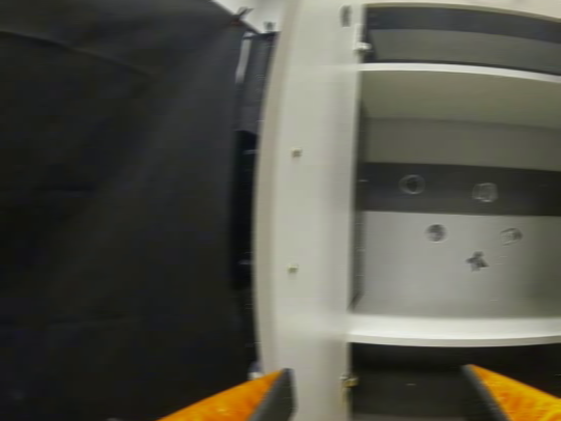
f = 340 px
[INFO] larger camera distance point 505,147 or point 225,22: Point 225,22.
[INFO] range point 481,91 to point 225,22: 880 mm.
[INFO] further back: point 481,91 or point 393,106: Point 393,106.
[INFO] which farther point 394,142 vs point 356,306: Point 394,142.
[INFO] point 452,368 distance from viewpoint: 568 mm.
